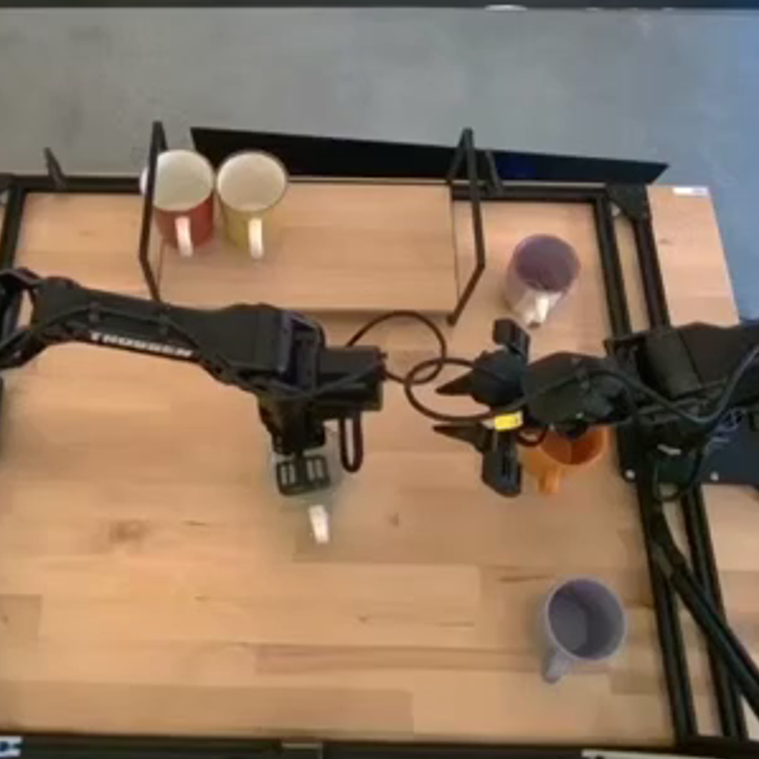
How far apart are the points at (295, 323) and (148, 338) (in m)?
0.15
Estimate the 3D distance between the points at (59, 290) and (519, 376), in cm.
43.8
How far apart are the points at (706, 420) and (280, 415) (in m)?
0.47
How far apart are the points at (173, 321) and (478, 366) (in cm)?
30.3
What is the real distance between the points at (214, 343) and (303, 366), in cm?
9.5
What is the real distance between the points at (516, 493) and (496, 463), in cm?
4.4
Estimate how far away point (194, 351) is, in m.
0.71
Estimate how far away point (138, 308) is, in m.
0.71
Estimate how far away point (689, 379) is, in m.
0.71
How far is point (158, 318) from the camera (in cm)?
70.9
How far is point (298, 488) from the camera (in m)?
0.84
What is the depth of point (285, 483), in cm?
84.6
